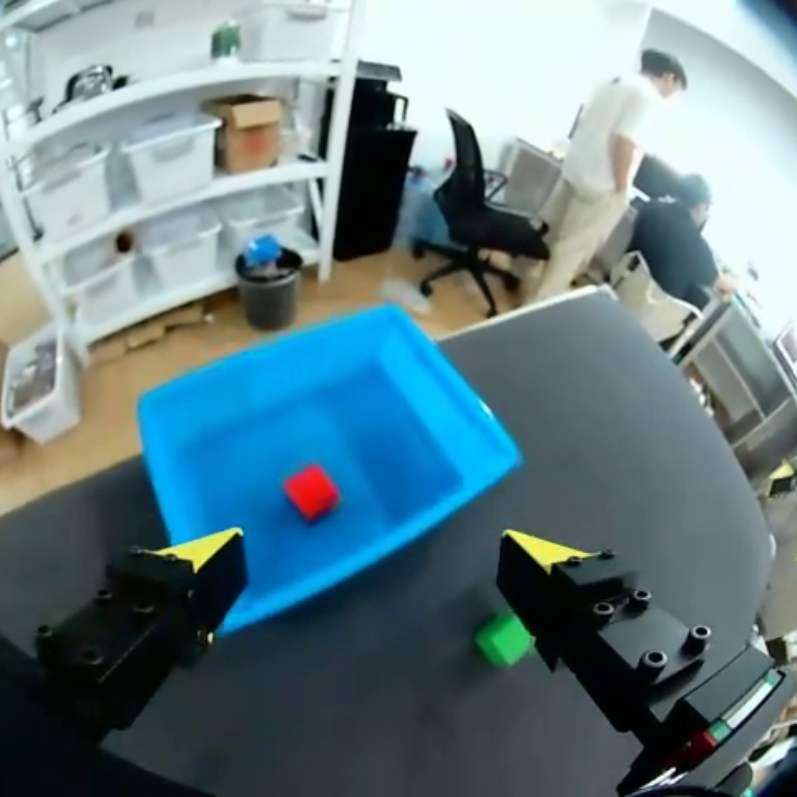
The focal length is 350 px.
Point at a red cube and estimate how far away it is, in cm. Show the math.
Pixel: (312, 492)
Opposite edges: (297, 471), (326, 514)
Span in pixels = sqrt((326 - 297)^2 + (514 - 471)^2) = 52 px
Actual span ≈ 3.7 cm
Distance = focal length * actual span / span in pixels = 350 * 3.7 / 52 = 24.9 cm
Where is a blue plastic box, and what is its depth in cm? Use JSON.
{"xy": [220, 437], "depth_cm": 27.4}
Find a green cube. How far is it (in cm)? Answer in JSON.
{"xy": [503, 638], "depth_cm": 19.9}
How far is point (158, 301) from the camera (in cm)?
110.6
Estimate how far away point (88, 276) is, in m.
0.870
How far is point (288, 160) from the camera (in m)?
1.019
